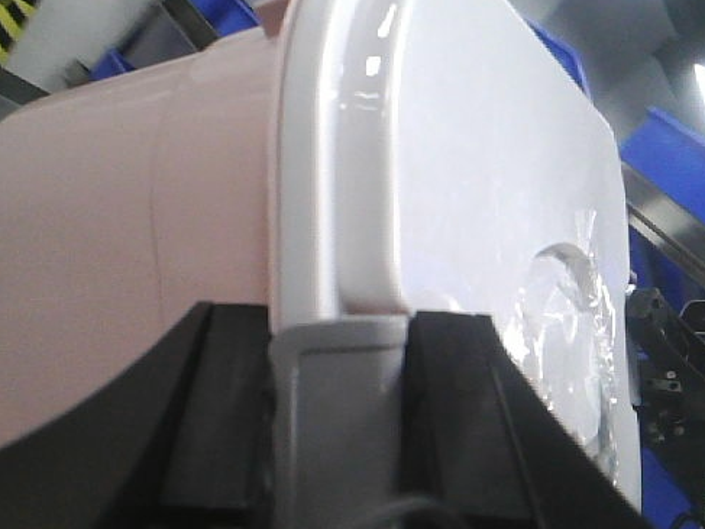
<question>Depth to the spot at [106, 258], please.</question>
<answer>18.0 cm</answer>
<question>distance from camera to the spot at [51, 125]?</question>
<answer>21.4 cm</answer>
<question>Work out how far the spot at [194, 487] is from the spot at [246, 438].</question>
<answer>0.9 cm</answer>
